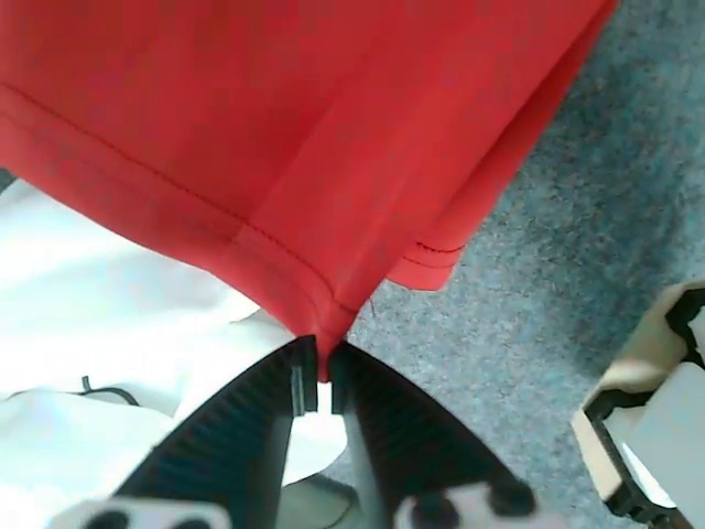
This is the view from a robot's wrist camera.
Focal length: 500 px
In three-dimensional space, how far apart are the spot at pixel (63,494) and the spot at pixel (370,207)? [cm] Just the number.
12.2
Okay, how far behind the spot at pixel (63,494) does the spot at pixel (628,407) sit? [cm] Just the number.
6.5
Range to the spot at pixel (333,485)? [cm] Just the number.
22.3
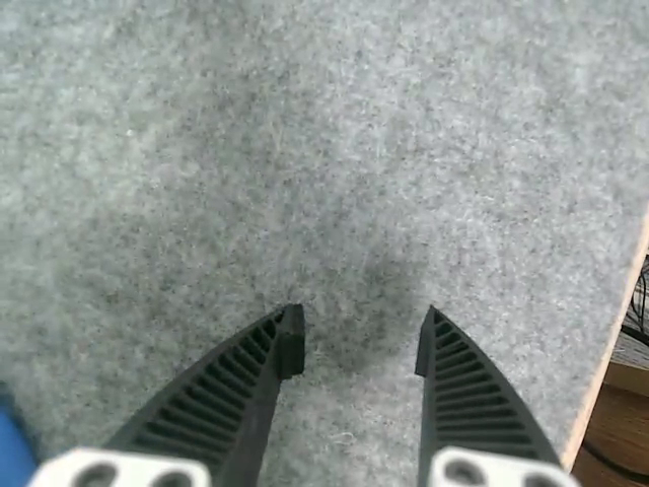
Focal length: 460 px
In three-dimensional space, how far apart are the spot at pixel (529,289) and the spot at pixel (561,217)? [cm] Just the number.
2.5
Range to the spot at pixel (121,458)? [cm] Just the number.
7.3
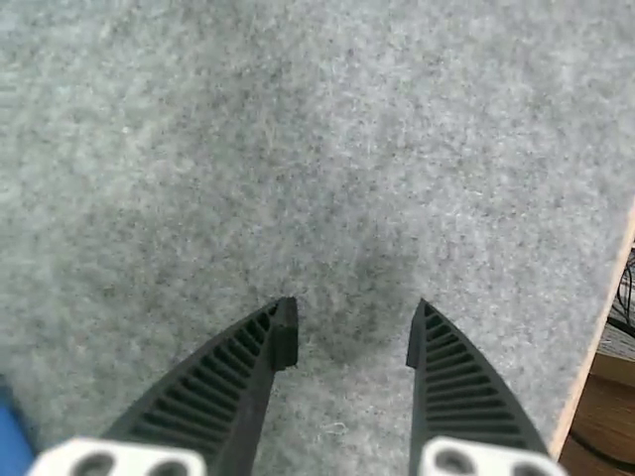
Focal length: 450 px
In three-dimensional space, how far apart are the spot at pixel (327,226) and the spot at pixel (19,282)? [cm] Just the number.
9.3
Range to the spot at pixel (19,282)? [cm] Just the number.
13.3
